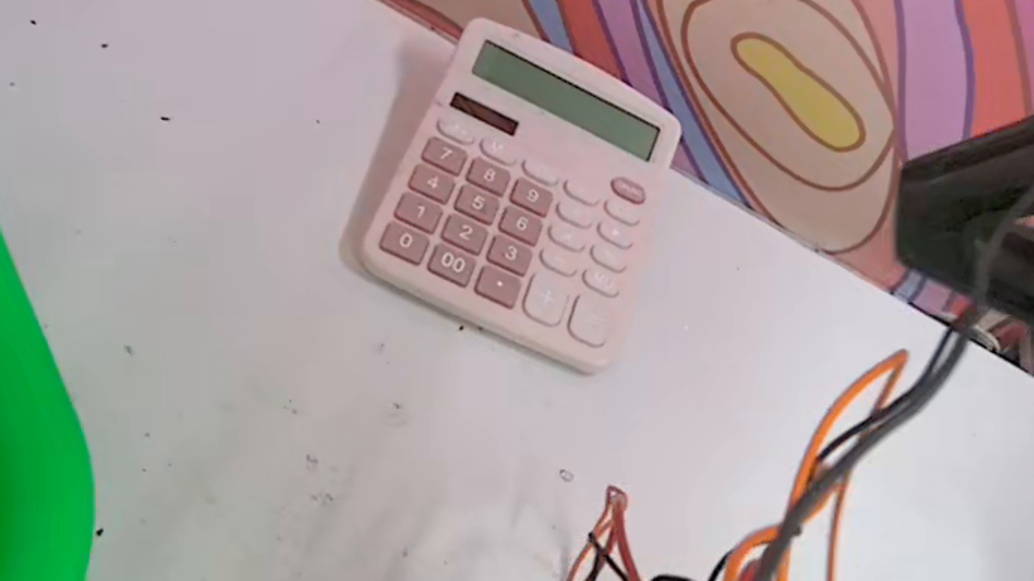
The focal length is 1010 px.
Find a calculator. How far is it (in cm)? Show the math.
Location: (507, 231)
Opposite edges: (410, 135), (648, 252)
Size in pixels = sqrt((648 - 410)**2 + (252 - 135)**2) = 265 px
Actual size ~ 12.1 cm
Depth = focal length * actual size / size in pixels = 1010 * 12.1 / 265 = 46.1 cm
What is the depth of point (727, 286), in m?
0.526
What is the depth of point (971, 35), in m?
0.541
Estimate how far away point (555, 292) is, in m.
0.447
